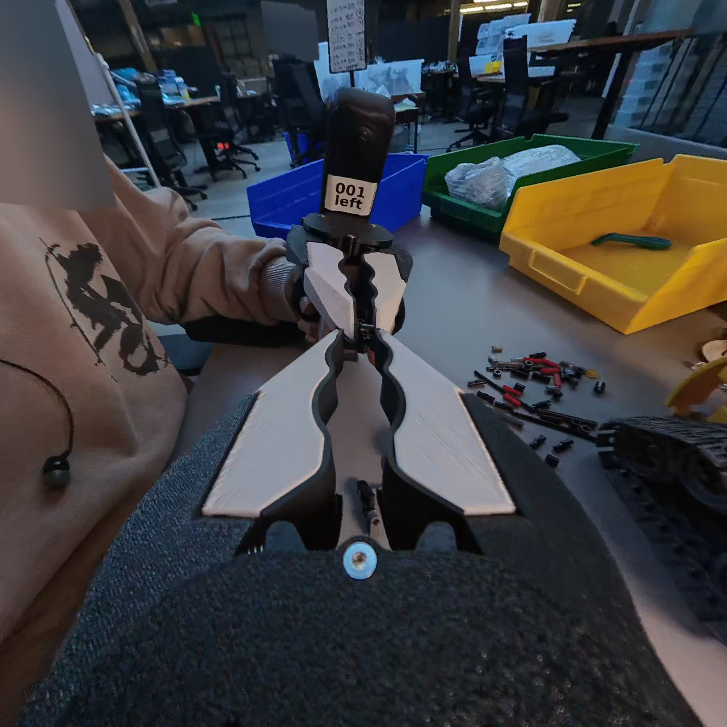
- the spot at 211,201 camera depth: 3299 mm
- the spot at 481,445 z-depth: 78 mm
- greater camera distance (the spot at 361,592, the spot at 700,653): The spot at 700,653
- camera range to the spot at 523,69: 2550 mm
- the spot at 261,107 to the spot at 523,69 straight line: 4056 mm
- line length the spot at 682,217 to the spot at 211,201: 3862 mm
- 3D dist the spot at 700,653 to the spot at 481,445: 203 mm
